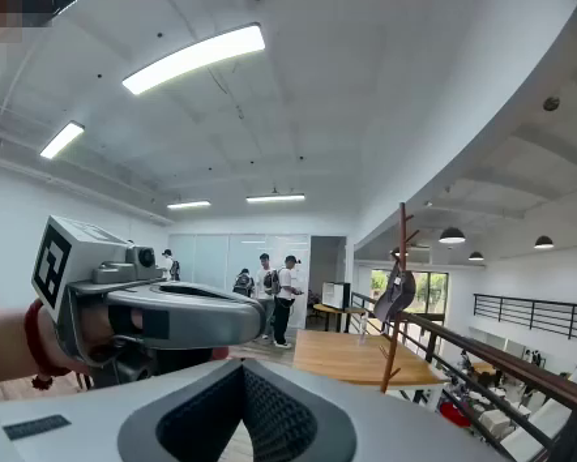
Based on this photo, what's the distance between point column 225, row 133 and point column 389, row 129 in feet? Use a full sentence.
The real-world distance between point column 225, row 133 and point column 389, row 129 is approximately 8.4 feet.
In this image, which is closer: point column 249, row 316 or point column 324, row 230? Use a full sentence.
Looking at point column 249, row 316 and point column 324, row 230, what sits nearer the lens is point column 249, row 316.
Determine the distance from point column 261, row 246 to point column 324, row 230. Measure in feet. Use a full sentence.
Point column 261, row 246 and point column 324, row 230 are 5.3 feet apart.
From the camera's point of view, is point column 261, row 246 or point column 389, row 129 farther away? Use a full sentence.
Depth comparison of point column 389, row 129 and point column 261, row 246: the farther is point column 261, row 246.
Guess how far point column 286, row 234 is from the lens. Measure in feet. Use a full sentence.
From the viewpoint of this photo, point column 286, row 234 is 16.6 feet away.
